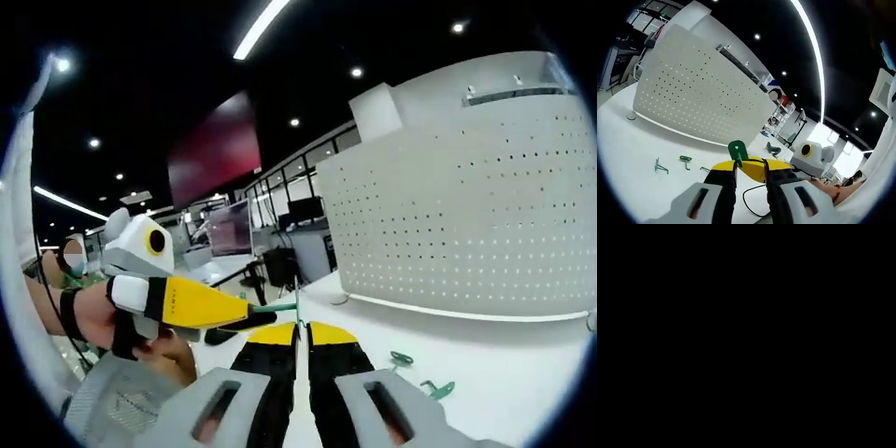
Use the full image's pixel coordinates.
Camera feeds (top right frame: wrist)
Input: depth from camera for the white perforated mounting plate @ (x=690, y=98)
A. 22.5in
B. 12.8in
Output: B
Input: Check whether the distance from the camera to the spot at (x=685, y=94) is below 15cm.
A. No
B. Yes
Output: A
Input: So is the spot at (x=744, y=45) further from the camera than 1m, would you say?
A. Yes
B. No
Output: A
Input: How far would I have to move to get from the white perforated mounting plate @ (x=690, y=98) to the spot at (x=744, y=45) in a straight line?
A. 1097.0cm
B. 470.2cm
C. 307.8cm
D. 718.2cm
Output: C
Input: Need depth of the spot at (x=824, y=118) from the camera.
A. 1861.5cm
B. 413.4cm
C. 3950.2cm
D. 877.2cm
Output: B
